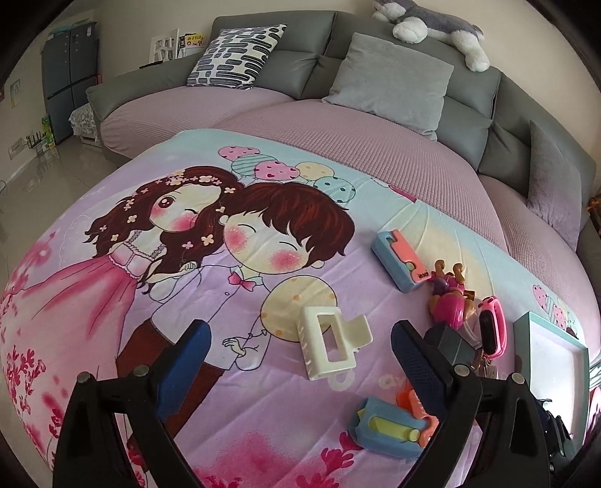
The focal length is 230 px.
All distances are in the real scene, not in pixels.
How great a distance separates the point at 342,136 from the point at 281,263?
384mm

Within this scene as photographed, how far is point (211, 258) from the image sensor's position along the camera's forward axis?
211 mm

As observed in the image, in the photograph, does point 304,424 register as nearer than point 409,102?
Yes

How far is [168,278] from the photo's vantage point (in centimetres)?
18.8

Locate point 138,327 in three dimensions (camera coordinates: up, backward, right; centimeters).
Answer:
(-5.8, -15.3, -13.6)

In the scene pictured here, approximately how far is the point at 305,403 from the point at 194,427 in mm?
83

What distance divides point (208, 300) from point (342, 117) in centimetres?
59.1

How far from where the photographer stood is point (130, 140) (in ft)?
1.949

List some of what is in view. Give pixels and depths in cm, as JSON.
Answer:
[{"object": "cream hair clip", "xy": [331, 344], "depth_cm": 17.7}]

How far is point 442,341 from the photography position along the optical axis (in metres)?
0.157

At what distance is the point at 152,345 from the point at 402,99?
33.21 inches

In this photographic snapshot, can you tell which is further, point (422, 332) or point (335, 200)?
point (335, 200)

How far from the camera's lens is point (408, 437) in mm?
116

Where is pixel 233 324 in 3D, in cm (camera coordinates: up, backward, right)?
(-5.4, -17.6, -5.3)

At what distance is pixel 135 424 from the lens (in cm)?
4.0

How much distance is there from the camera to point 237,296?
0.635 ft

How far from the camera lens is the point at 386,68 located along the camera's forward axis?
1.766ft

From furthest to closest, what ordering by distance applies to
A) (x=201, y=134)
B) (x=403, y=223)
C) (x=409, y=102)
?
(x=409, y=102) → (x=201, y=134) → (x=403, y=223)
